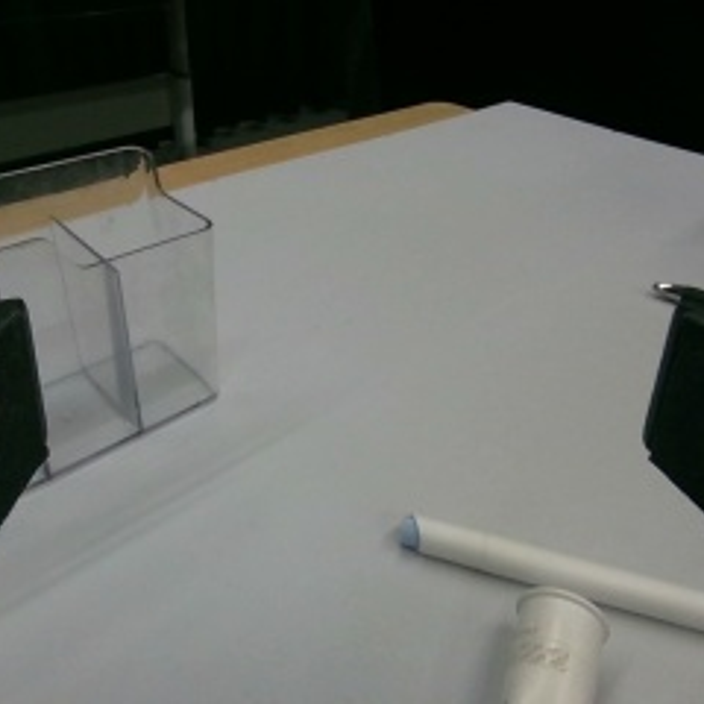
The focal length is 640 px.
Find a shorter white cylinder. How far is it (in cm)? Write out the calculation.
Position in the image: (561, 638)
Edges: (512, 642), (599, 659)
Size in pixels = √((599 - 512)² + (659 - 642)²) = 89 px
True size ≈ 2.4 cm
Distance = focal length × true size / size in pixels = 640 × 2.4 / 89 = 17.3 cm
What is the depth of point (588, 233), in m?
0.45
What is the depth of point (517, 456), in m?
0.27
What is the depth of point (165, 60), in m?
1.87
